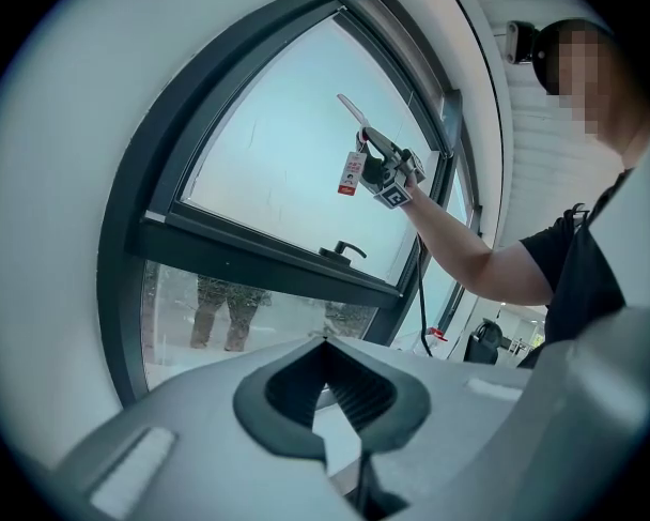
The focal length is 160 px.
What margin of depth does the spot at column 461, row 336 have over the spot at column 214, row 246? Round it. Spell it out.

One hundred eighty-three centimetres

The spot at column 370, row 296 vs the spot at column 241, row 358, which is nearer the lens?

The spot at column 241, row 358

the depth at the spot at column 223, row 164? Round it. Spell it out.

Twenty-six centimetres

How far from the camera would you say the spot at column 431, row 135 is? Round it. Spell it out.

Fifty-five centimetres

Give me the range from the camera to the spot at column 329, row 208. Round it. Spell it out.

Forty-two centimetres

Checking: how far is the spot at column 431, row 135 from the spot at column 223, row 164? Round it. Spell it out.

Eighty-five centimetres

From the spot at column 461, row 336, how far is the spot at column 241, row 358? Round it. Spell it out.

Three hundred twenty-eight centimetres

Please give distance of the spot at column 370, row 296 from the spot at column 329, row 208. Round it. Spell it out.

Thirty-three centimetres

